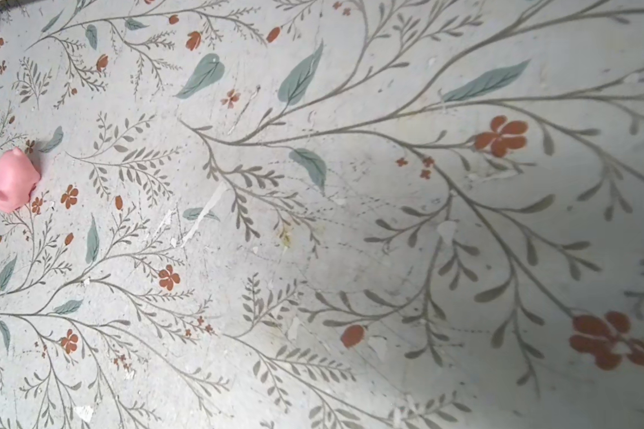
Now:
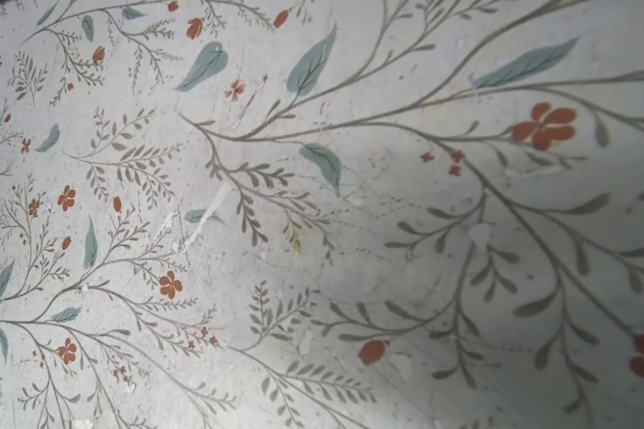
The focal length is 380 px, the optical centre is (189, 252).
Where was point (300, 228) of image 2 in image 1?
[289, 225]
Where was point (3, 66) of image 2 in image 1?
[7, 70]
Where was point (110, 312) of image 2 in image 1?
[110, 304]
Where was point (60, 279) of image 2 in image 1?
[62, 274]
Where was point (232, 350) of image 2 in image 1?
[226, 337]
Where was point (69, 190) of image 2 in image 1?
[72, 189]
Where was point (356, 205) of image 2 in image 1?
[339, 204]
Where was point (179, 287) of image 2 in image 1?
[177, 279]
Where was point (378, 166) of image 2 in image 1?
[358, 169]
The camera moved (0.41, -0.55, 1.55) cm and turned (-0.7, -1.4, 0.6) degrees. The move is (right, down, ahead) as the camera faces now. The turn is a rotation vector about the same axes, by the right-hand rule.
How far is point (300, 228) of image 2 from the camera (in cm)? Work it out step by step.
Match in image 1: (289, 225)
Lens distortion: small
Corrected for the turn = (289, 225) rotated by (0.7, 1.4, -0.6) degrees = (299, 219)
Parallax in y = 219 - 228 = -9 px, too small to triangulate
Depth: about 17.2 cm
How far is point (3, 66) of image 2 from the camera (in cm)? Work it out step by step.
Match in image 1: (7, 70)
Lens distortion: small, but non-square pixels can throw off triangulation
Depth: about 32.4 cm
